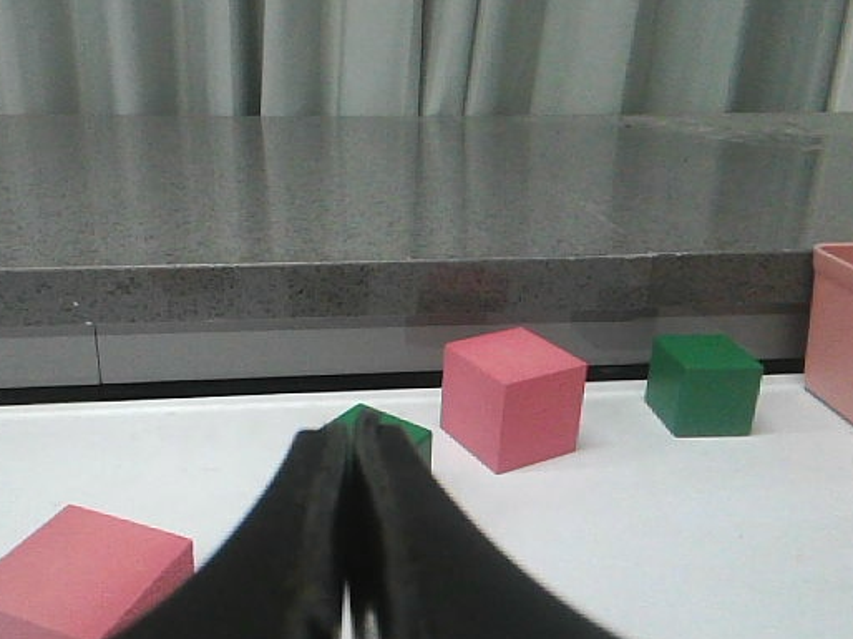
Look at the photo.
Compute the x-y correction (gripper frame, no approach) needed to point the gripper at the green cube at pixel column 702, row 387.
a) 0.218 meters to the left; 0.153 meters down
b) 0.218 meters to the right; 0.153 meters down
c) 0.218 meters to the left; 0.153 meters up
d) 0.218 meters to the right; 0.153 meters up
b
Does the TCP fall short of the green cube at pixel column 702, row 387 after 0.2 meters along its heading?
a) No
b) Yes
b
